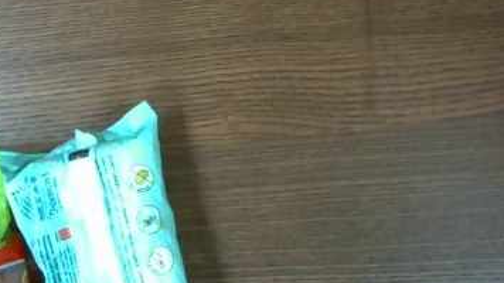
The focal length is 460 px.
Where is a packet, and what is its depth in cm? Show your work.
Location: (85, 193)
Edges: (41, 269), (175, 234)
Apparent size = √((175 - 41)² + (269 - 234)²) = 138 px
Physical size ≈ 6.5 cm
Distance = focal length · physical size / apparent size = 460 · 6.5 / 138 = 21.7 cm
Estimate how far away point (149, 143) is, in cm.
20.9
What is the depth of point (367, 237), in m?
0.232
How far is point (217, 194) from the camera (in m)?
0.234
